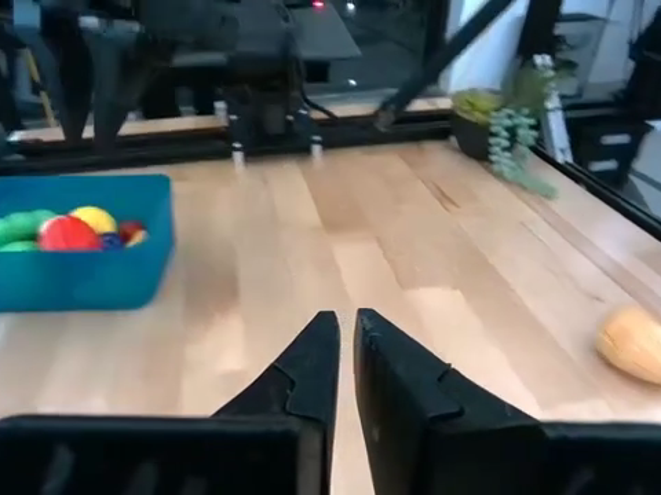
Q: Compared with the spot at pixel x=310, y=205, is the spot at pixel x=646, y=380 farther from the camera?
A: nope
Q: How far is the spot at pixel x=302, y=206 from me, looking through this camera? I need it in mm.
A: about 502 millimetres
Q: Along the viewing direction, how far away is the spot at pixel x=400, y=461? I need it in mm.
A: about 69 millimetres
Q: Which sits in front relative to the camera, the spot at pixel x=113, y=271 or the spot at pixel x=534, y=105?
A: the spot at pixel x=113, y=271
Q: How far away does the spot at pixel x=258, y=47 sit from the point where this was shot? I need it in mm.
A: about 533 millimetres
